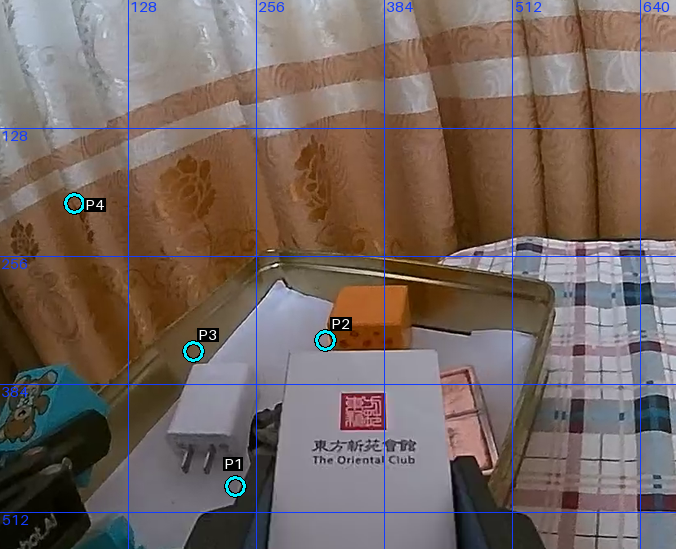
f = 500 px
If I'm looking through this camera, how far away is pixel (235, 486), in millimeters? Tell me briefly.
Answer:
Looking through the camera, pixel (235, 486) is about 222 millimeters away.
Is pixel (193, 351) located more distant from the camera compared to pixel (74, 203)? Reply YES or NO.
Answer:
NO.
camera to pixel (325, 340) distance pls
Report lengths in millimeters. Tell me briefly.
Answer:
Pixel (325, 340) appears at a camera distance of 312 millimeters.
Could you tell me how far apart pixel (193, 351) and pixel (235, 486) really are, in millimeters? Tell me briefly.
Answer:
The estimated distance from pixel (235, 486) to pixel (193, 351) is 99 millimeters.
